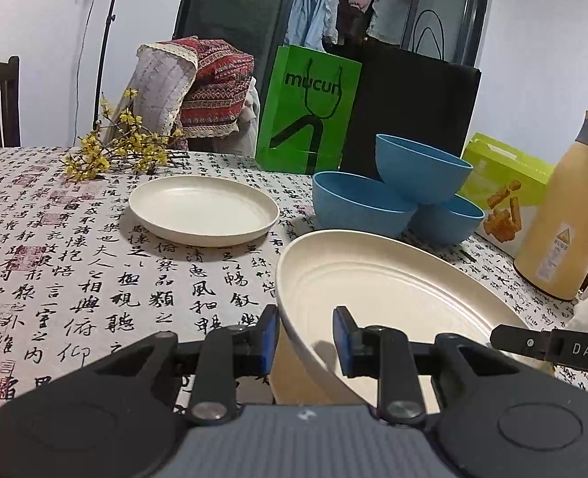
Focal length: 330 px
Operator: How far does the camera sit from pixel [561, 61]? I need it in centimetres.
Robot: The camera is 182.4 cm from pixel [561, 61].
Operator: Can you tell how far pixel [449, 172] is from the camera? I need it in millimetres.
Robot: Approximately 401 mm.
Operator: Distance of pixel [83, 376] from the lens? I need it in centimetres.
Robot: 6.3 cm, roughly.
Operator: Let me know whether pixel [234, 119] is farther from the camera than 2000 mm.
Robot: No.
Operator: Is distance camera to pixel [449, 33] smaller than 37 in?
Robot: No.
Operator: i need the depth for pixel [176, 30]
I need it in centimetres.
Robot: 166.0 cm or so.
